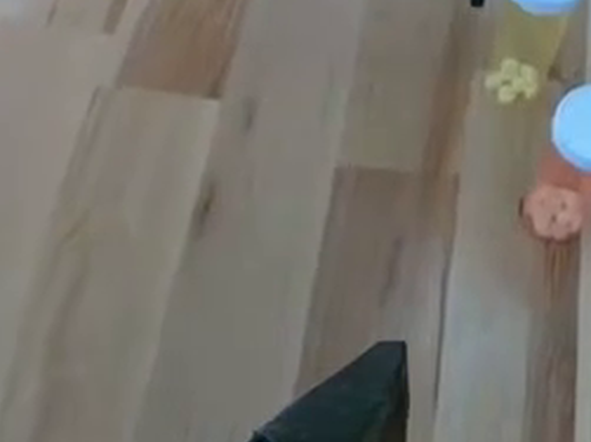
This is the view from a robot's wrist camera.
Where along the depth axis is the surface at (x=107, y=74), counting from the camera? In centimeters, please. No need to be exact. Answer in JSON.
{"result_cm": 29}
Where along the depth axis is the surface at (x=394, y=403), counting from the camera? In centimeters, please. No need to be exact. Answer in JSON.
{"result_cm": 9}
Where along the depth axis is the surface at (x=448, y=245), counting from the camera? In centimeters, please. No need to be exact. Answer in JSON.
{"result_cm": 26}
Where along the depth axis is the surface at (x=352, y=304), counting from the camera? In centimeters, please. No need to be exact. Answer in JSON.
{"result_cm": 25}
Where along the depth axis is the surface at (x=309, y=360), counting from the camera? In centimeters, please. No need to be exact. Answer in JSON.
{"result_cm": 24}
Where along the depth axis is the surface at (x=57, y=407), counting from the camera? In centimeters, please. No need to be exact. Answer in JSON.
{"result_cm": 24}
